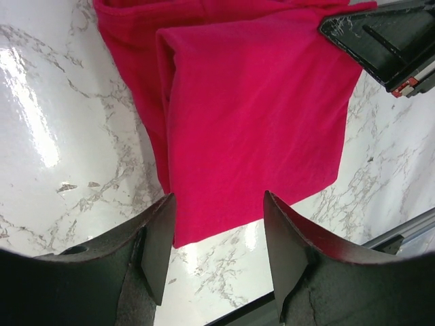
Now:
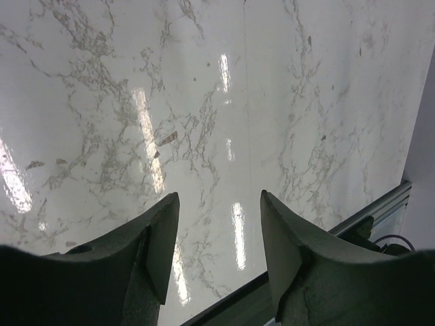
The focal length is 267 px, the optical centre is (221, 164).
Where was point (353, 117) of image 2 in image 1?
[406, 138]
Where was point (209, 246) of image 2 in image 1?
[233, 262]
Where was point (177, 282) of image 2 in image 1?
[196, 294]
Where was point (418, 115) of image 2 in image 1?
out of view
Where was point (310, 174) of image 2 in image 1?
[348, 196]
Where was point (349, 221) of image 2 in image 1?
[377, 239]
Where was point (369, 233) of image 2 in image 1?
[395, 251]
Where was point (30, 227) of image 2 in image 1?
[59, 246]
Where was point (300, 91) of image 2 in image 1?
[357, 111]
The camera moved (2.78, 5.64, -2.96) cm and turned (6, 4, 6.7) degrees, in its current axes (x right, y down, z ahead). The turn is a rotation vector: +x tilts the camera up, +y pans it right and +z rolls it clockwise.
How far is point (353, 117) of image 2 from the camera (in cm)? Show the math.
Match in image 1: (406, 138)
Lens distortion: small
Corrected for the turn = (406, 138) rotated by (-6, -4, -6.7) degrees = (376, 147)
Disparity in y = 147 - 117 = 30 px
Pixels from centre = 147 - 164 = -17 px
Depth = (focal length * move down - pixels from centre * move ahead) / disparity = (267 * 5.64 - (-17) * (-2.96)) / 30 = (1505.88 - 50.32) / 30 = 1455.56 / 30 = 48.5 cm
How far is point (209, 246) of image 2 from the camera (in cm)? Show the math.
Match in image 1: (233, 262)
Lens distortion: small
Corrected for the turn = (233, 262) rotated by (-6, -4, -6.7) degrees = (228, 294)
Disparity in y = 294 - 246 = 48 px
Pixels from centre = 294 - 164 = 130 px
Depth = (focal length * move down - pixels from centre * move ahead) / disparity = (267 * 5.64 - 130 * (-2.96)) / 48 = (1505.88 - (-384.8)) / 48 = 1890.68 / 48 = 39.4 cm
